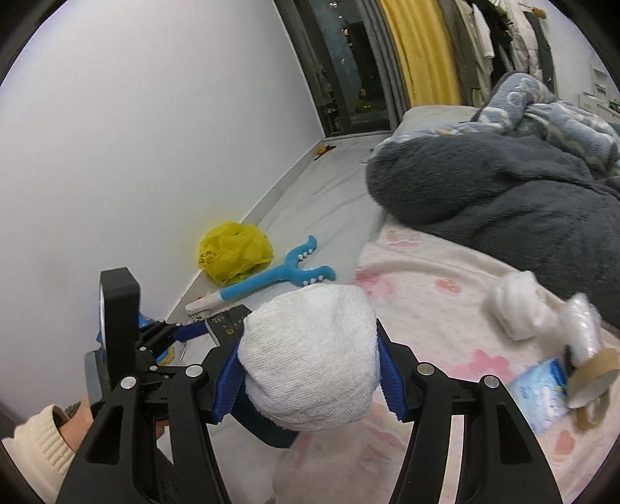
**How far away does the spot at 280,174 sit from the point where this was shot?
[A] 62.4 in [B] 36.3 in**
[A] 62.4 in

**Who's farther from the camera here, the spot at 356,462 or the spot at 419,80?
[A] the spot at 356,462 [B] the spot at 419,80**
[B] the spot at 419,80

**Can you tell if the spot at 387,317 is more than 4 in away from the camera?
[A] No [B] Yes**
[B] Yes

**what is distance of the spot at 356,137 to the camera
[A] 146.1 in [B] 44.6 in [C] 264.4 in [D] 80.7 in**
[D] 80.7 in

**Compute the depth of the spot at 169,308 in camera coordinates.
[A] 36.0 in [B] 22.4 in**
[A] 36.0 in

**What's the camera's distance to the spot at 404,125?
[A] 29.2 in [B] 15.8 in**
[A] 29.2 in

